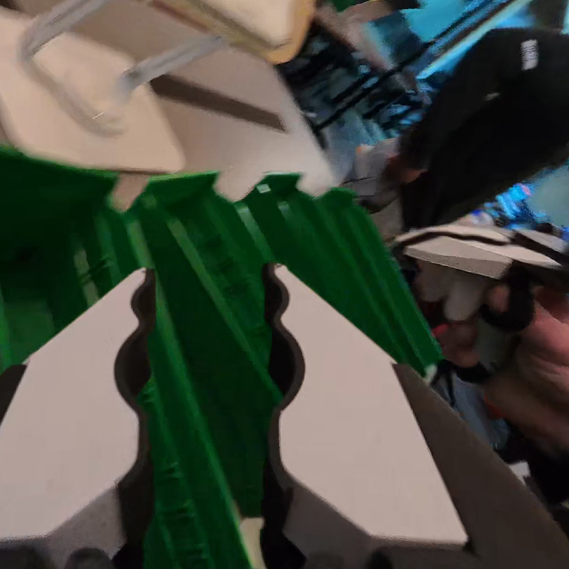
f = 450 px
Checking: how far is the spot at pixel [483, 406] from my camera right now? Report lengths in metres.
About 4.597 metres
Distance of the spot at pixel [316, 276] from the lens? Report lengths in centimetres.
About 49.0 centimetres
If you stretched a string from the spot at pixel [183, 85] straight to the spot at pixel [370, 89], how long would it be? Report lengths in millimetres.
About 4093 millimetres
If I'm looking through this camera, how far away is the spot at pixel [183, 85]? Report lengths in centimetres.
About 66.5 centimetres
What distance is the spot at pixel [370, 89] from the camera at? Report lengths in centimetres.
About 439.8 centimetres
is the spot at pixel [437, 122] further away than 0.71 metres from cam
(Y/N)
Y
